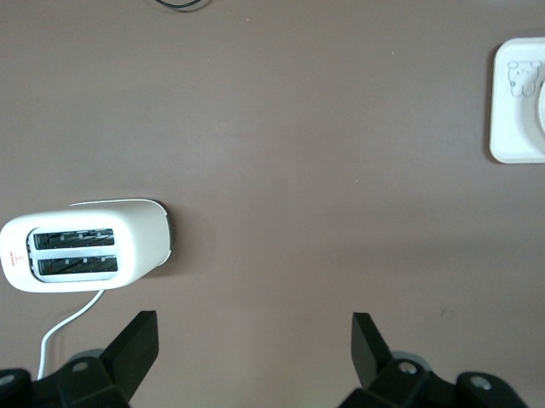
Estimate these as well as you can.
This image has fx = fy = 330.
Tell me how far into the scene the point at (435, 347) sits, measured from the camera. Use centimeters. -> 66.6
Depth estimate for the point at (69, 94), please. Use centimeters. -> 63.7
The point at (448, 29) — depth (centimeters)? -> 59.9
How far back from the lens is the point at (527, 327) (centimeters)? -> 65.4
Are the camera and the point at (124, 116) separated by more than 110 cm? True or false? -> false
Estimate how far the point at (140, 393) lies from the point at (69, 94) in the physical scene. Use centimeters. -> 63.3
